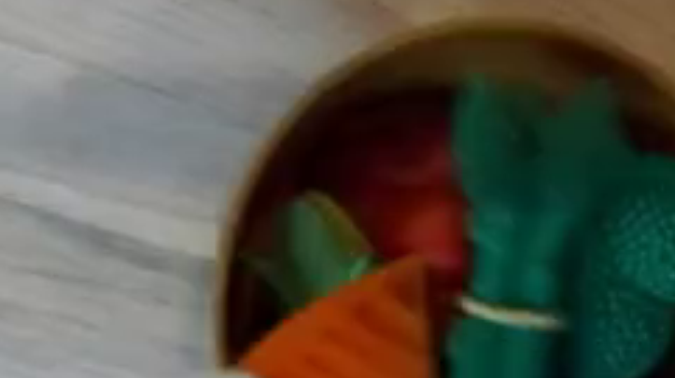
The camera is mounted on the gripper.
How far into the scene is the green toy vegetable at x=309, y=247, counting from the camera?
24.5 centimetres.
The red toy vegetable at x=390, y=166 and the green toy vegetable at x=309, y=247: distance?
3.7 centimetres.
